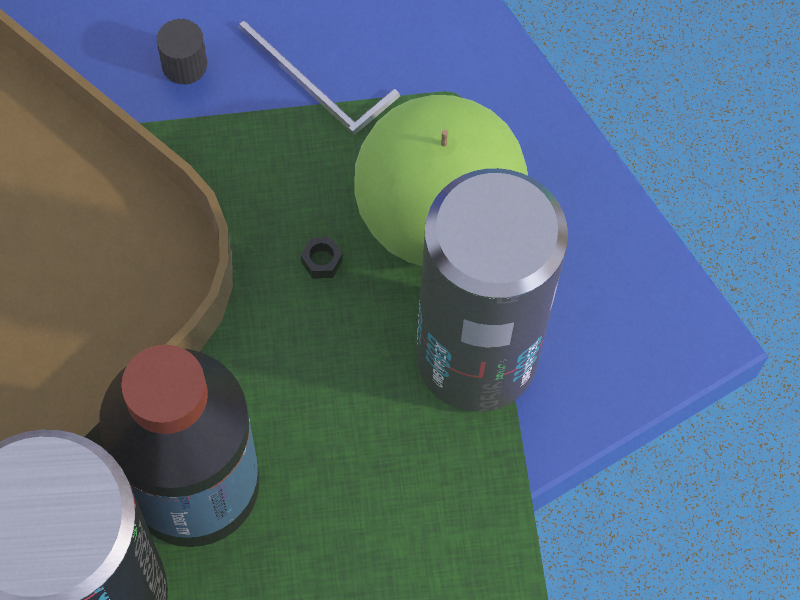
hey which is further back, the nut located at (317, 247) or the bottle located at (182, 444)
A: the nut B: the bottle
A

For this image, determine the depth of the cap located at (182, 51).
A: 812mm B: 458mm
A

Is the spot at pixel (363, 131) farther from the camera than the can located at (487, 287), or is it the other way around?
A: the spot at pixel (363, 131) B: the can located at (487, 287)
A

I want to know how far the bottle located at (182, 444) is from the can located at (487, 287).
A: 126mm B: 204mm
A

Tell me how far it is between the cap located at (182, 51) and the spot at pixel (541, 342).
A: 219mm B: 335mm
A

